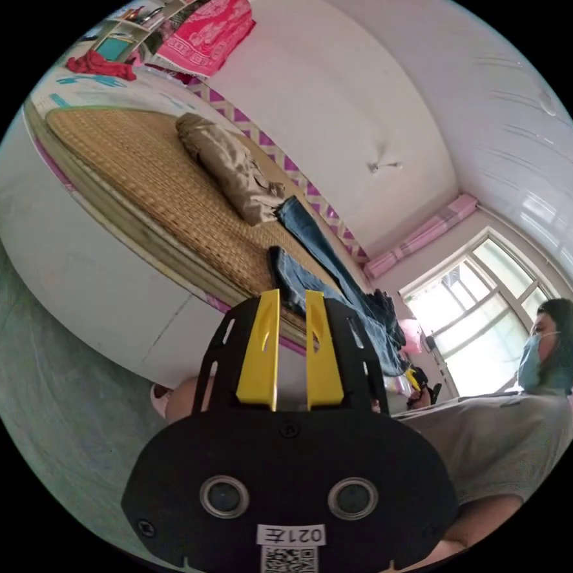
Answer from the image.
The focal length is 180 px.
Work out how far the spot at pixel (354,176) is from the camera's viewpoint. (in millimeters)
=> The camera is separated from the spot at pixel (354,176) by 2215 mm.
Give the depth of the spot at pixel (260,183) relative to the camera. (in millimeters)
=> The range from the camera to the spot at pixel (260,183) is 570 mm.
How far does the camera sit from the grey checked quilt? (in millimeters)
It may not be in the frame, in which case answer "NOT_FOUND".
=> NOT_FOUND
